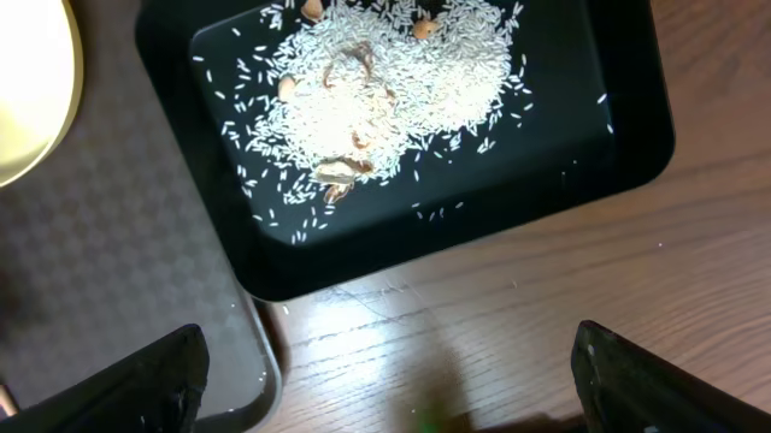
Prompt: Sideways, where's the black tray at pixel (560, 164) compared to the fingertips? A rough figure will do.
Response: 12 cm to the right.

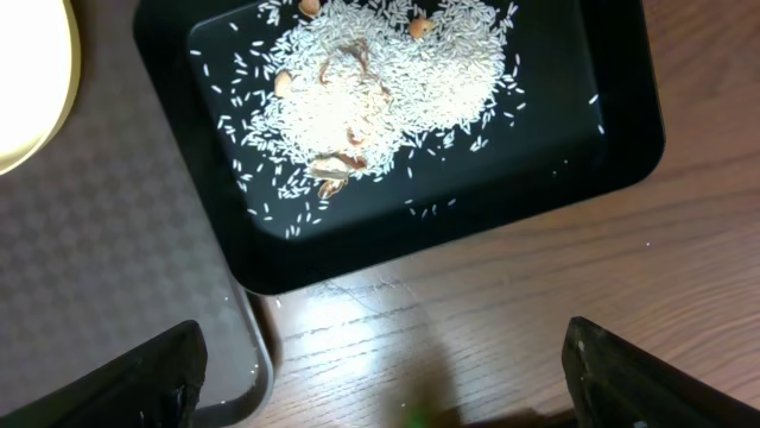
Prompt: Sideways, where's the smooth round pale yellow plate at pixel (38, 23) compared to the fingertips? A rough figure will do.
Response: 21 cm to the left.

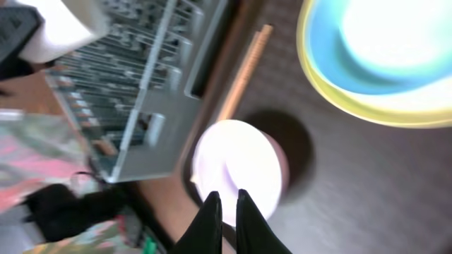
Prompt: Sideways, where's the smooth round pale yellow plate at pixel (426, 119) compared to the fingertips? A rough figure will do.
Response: 16 cm to the right.

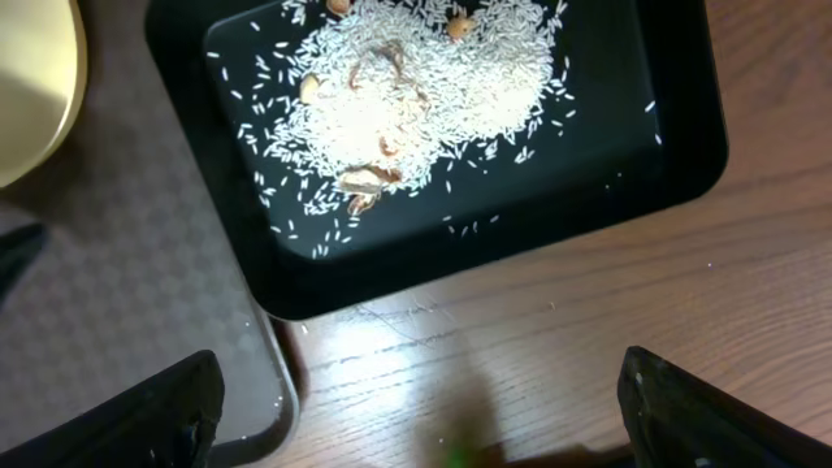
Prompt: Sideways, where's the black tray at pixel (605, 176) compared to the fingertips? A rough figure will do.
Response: 12 cm to the right.

